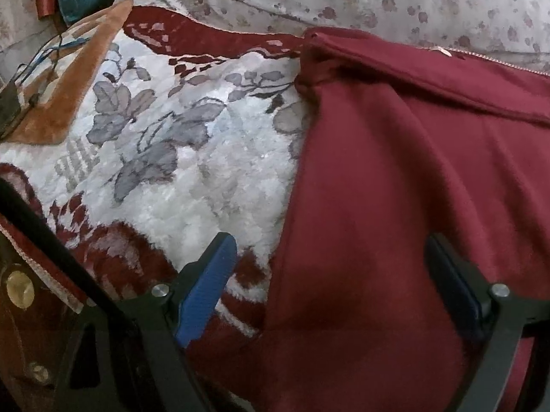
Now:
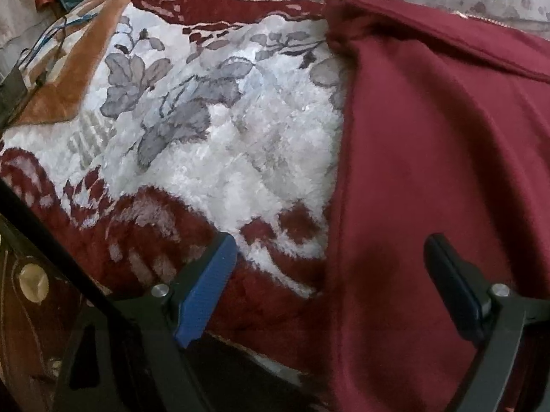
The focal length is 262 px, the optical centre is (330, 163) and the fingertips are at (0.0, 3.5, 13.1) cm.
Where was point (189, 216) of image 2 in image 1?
[151, 253]
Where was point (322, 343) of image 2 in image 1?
[262, 379]
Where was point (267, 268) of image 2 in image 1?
[216, 307]
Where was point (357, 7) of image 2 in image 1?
[324, 51]
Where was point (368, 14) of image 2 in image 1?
[335, 58]
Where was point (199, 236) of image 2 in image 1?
[159, 272]
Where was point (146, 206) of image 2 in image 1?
[116, 239]
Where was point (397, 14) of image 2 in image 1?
[364, 57]
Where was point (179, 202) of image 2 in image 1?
[144, 239]
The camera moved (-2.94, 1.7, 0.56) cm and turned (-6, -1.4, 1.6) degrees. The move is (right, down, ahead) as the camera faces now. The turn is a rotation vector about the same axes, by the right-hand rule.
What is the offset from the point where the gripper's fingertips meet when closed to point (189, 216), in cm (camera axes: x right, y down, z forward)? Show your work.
Match in image 1: (151, 253)
Lens distortion: too large to triangulate
Depth: about 14.4 cm
Right of the camera: about -8.8 cm
Down from the camera: about 3.3 cm
Offset = (right, down, depth) - fingertips = (-8.8, 3.3, 14.4) - (0.0, 3.5, 13.1) = (-8.8, -0.2, 1.3) cm
Between the fingers? no
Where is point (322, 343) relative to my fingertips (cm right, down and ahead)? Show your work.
Match in image 1: (262, 379)
Lens distortion: too large to triangulate
Depth: about 11.7 cm
Right of the camera: about -0.5 cm
Down from the camera: about 9.8 cm
Offset = (right, down, depth) - fingertips = (-0.5, 9.8, 11.7) - (0.0, 3.5, 13.1) = (-0.5, 6.3, -1.4) cm
Between the fingers? no
